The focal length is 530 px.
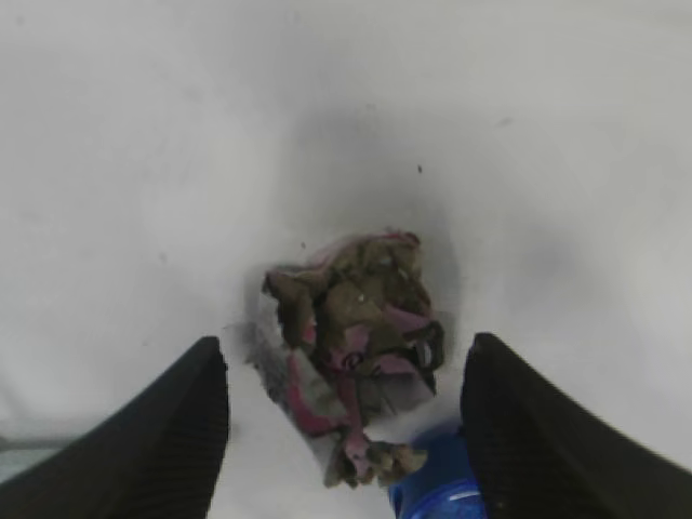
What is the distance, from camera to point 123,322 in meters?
0.123

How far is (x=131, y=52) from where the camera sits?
0.105m

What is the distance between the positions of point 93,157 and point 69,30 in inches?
0.97

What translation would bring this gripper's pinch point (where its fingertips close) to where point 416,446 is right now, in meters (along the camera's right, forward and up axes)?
(0.019, 0.017, -0.028)

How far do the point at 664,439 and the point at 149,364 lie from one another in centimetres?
13.5

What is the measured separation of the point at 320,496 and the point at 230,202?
3.28 inches

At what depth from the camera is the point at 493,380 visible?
9.8 centimetres

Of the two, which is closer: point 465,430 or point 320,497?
point 465,430

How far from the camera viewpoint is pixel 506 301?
0.127m

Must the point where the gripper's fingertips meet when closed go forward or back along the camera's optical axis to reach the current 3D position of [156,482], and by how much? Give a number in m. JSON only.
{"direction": "back", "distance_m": 0.043}

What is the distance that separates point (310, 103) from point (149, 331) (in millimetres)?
65

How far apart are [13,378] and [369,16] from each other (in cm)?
11.5

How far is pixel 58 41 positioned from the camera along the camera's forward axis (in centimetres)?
10.4

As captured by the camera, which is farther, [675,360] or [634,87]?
[675,360]

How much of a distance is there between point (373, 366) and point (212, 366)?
0.105 ft

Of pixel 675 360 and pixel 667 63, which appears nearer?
pixel 667 63

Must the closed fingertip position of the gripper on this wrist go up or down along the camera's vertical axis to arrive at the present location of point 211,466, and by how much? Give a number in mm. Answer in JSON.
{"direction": "down", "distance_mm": 19}

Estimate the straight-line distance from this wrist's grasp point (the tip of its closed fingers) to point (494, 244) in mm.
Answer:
42

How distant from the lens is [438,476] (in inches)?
4.94

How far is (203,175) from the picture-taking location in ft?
0.373

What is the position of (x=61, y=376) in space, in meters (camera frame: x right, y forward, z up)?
(-0.068, 0.127, -0.033)

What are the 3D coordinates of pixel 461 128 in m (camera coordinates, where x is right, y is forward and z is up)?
(0.024, 0.113, 0.024)

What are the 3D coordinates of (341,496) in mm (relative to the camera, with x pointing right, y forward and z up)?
(-2, 143, -69)

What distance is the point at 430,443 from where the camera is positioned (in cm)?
13.6

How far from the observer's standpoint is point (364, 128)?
0.112 metres
